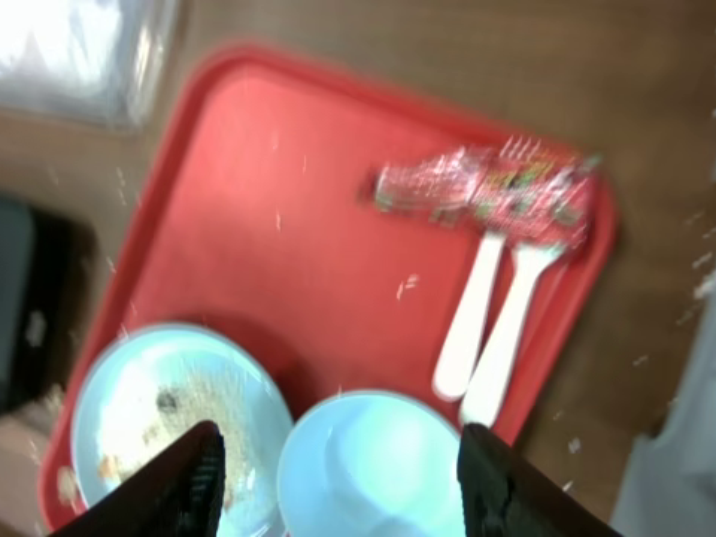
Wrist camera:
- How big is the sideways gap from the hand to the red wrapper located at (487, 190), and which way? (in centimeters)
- 8.7 cm to the right.
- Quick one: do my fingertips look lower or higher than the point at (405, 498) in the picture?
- Higher.
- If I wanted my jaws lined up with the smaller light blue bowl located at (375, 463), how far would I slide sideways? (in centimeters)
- 2.2 cm to the right.
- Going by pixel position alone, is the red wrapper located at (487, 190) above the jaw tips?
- Yes.
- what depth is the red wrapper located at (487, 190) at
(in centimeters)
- Around 28.9 cm.
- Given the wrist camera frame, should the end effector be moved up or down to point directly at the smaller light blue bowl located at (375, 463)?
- Down.
